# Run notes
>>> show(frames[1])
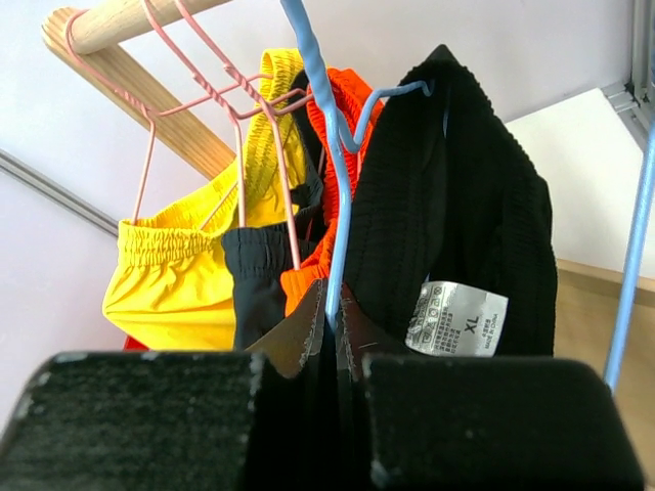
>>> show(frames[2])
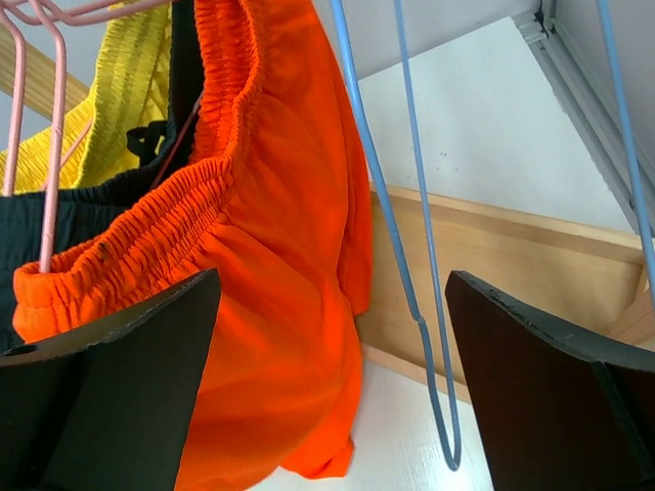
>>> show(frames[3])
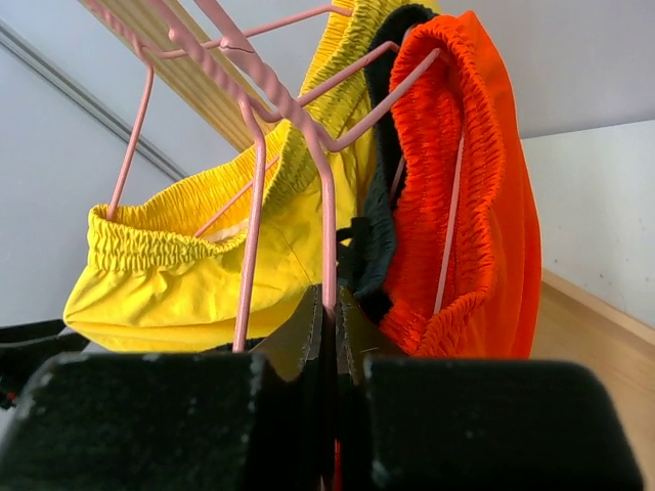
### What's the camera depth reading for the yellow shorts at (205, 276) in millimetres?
About 353 millimeters.

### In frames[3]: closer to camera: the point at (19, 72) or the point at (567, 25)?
The point at (567, 25).

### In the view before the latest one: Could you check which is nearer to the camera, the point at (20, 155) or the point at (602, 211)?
The point at (20, 155).

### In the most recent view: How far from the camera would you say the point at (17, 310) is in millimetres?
About 755 millimeters.

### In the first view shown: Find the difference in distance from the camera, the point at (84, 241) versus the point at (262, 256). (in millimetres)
About 727 millimeters.

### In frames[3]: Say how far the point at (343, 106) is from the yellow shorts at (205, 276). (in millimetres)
About 186 millimeters.

